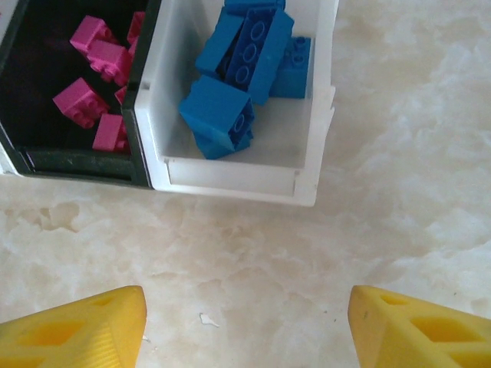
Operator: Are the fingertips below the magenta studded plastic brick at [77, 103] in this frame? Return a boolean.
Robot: True.
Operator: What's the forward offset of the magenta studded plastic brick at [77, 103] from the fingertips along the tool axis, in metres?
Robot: Roughly 0.193 m.
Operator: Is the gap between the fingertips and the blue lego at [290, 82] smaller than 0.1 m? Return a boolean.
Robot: False
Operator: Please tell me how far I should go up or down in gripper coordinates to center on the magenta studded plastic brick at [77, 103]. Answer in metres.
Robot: Up 0.026 m.
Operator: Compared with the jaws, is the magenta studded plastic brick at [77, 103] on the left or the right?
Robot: Left.
